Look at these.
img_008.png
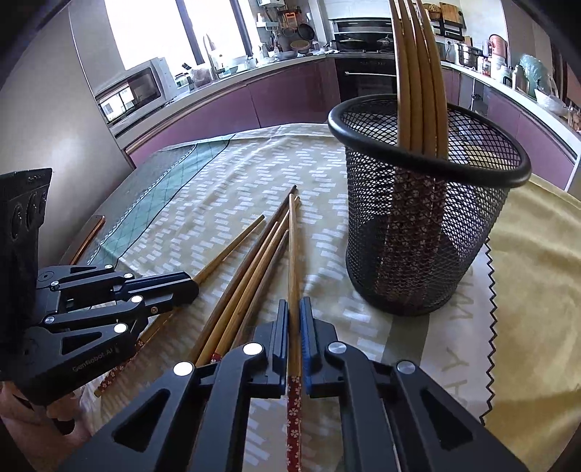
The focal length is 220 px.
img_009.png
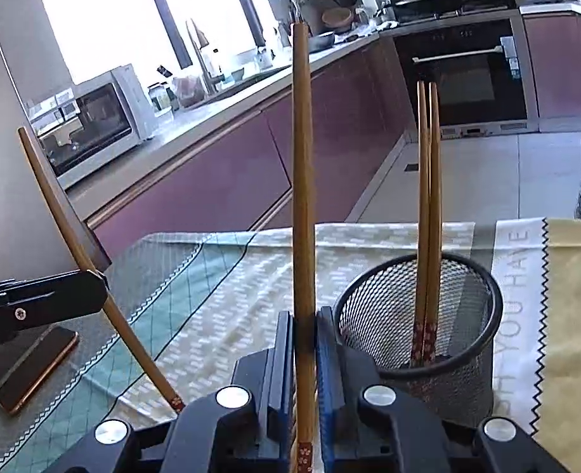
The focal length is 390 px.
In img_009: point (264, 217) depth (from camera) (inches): 50.3
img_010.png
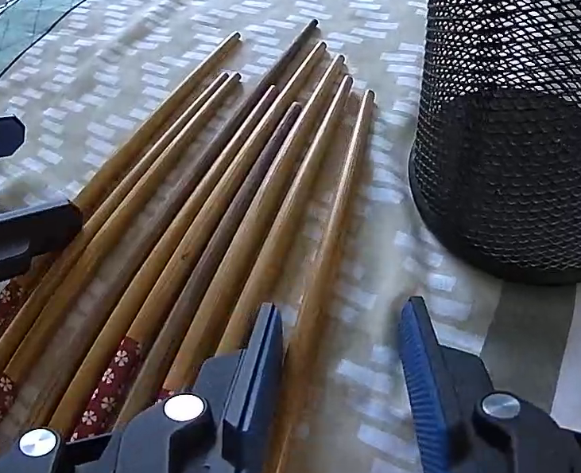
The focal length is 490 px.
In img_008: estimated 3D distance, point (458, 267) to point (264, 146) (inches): 10.9
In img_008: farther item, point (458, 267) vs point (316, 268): point (316, 268)
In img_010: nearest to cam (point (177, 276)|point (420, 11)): point (177, 276)
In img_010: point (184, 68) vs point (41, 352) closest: point (41, 352)
